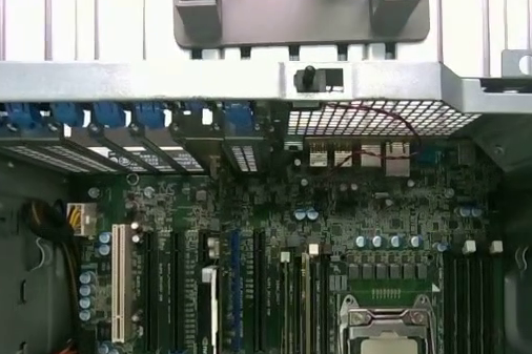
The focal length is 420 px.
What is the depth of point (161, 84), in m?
0.166
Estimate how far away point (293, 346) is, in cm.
31.3
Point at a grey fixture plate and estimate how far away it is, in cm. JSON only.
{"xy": [203, 0], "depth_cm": 29.4}
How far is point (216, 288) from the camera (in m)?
0.247
